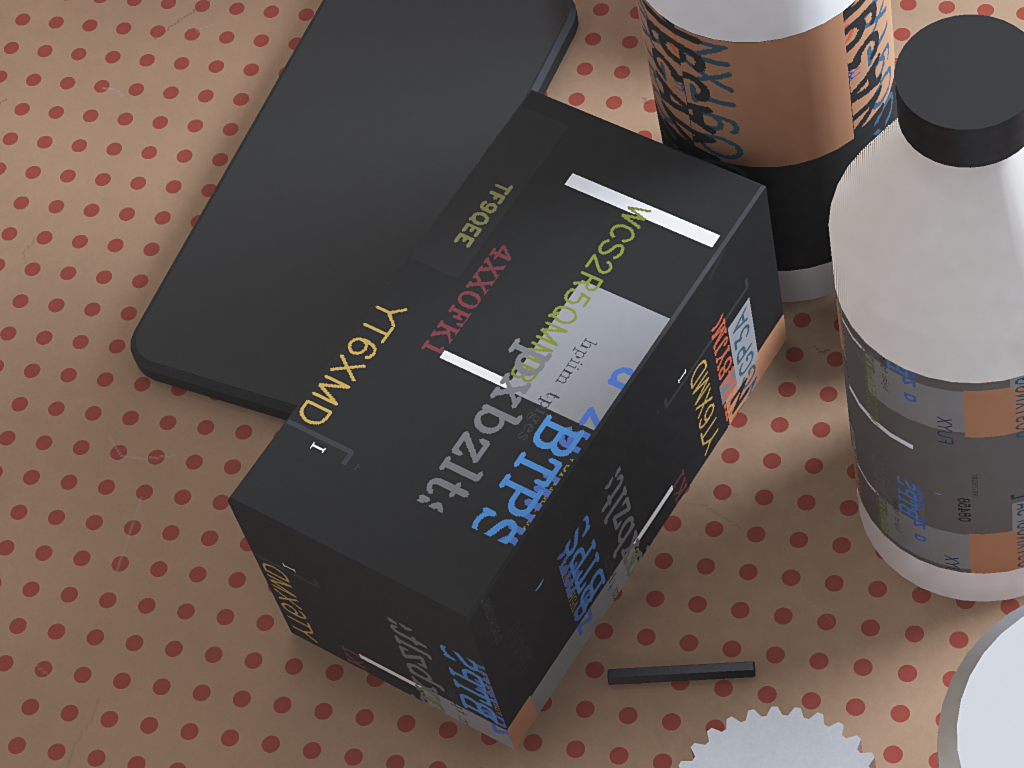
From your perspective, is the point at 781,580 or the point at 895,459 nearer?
the point at 895,459

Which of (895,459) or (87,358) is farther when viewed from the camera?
(87,358)

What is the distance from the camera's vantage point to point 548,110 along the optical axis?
722 mm

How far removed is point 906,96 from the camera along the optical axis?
578 millimetres

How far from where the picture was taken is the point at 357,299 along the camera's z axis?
2.550ft

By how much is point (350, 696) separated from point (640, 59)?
0.700 feet

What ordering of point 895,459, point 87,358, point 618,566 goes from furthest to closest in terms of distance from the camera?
point 87,358 > point 618,566 > point 895,459

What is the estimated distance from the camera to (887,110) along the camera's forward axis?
0.72 m

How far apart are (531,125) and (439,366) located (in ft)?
0.24

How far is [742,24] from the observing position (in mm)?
666

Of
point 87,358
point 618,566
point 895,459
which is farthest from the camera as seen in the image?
point 87,358

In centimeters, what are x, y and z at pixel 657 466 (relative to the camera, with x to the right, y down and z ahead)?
(3.7, 2.1, 71.2)

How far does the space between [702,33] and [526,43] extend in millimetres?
149

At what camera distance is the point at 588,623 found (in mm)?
714

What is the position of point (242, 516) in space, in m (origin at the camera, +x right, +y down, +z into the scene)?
(-0.065, 0.032, 0.679)

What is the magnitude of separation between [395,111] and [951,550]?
221 mm

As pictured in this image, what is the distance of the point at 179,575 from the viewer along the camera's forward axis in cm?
74.9

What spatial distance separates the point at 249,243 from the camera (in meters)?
0.79

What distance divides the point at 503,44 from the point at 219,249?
103mm

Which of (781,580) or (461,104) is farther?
(461,104)

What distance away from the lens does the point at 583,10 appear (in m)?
0.83

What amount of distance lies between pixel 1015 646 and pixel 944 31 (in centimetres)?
12.8

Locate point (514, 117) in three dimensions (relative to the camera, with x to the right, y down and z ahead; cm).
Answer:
(0.1, -6.8, 72.2)
